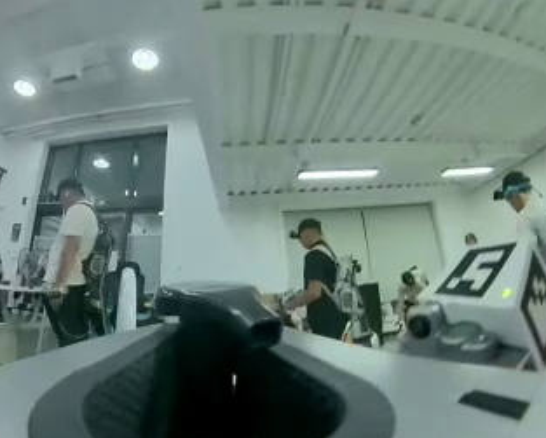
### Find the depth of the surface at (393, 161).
About 409.9 cm.

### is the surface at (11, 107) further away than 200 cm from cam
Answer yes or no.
Yes.

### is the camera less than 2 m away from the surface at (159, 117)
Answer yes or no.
No.

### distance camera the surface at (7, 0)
About 180.9 cm.

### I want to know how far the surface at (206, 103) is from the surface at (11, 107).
About 544.0 cm.

